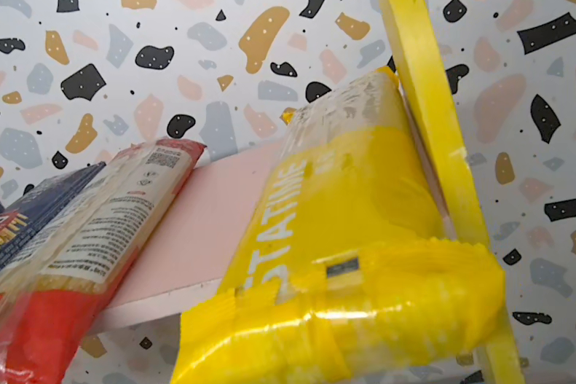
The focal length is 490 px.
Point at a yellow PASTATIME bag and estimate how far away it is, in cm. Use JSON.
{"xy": [348, 294], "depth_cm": 13.0}
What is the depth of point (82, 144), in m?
0.629
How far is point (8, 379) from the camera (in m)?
0.204
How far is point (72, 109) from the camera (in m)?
0.616
